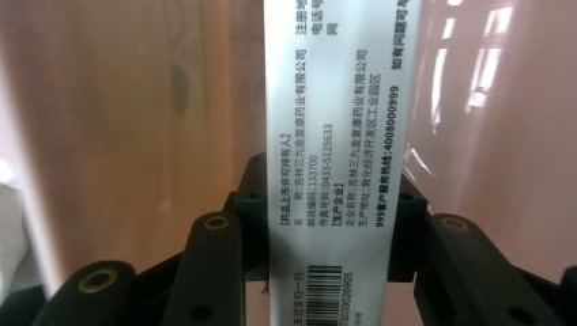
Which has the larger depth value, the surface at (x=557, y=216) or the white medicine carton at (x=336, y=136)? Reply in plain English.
That would be the surface at (x=557, y=216).
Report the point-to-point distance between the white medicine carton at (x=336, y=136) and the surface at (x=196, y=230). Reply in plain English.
Straight line: 3.9 centimeters.
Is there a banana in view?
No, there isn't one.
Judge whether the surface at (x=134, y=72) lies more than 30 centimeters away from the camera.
no
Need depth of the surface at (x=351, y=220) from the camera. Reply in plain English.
Maybe 7.2 centimeters.
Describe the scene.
A narrow white box printed with Chinese text stands out in the middle, between black gripper fingers. Behind it are smooth, shiny pinkish-orange surfaces with bright reflections on the right.
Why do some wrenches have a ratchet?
A ratchet lets you keep turning a fastener without lifting the wrench off and repositioning it.
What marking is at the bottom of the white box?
A black striped barcode
